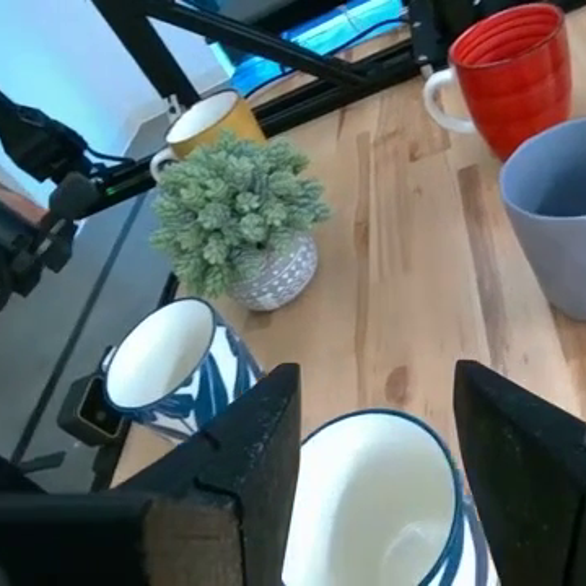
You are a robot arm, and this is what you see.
If this photo were rotated 180 degrees, would the red mug at pixel 513,67 end up right of centre?
no

Pushing the handle at pixel 459,124 from its left side in the image, would it travel toward the edge or the middle of the photo?
the edge

